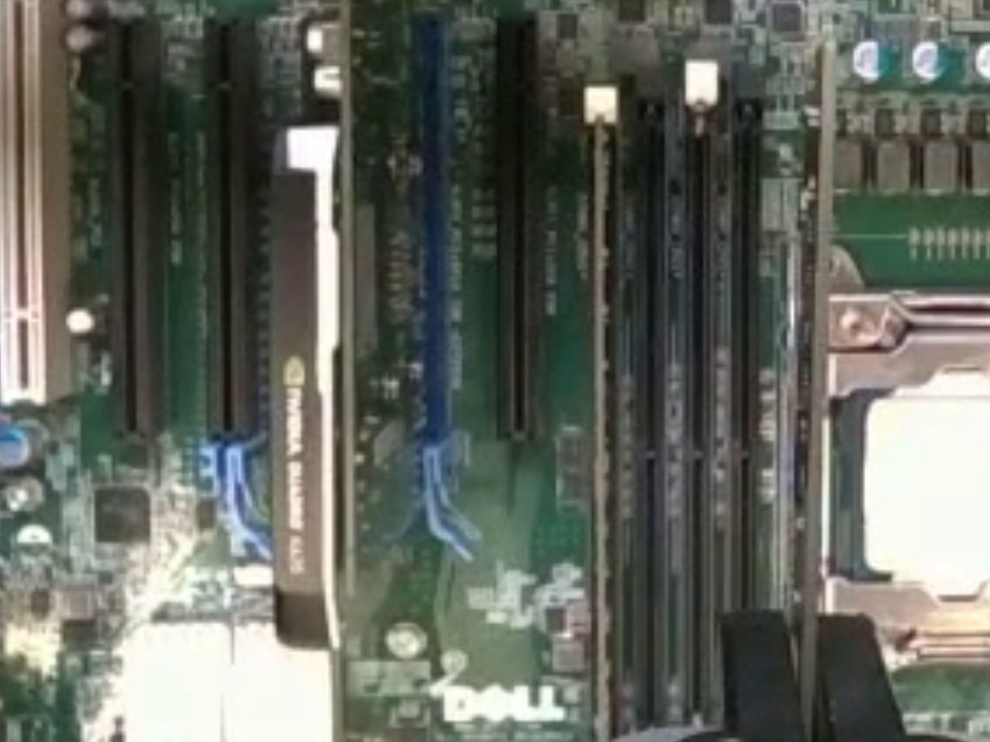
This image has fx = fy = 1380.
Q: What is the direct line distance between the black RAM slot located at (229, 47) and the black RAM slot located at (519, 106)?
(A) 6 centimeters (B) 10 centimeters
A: A
